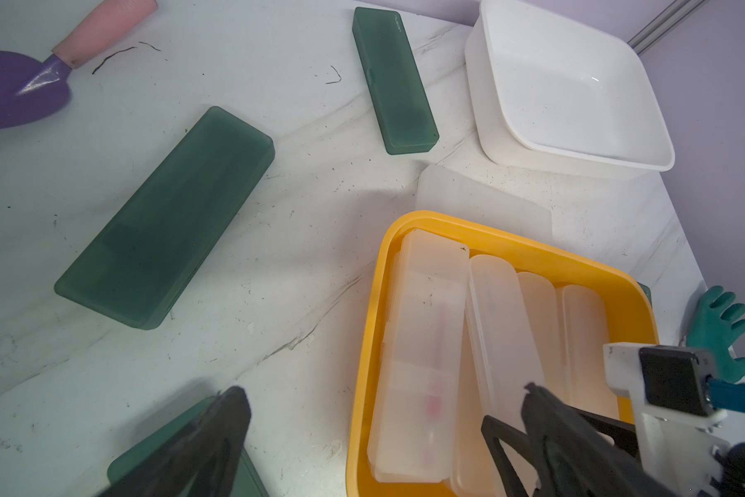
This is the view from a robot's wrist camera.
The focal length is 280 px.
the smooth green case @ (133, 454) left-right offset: 0.180 m left
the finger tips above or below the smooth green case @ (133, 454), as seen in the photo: above
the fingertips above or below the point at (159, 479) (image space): above
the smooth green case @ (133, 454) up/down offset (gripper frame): 0.123 m down
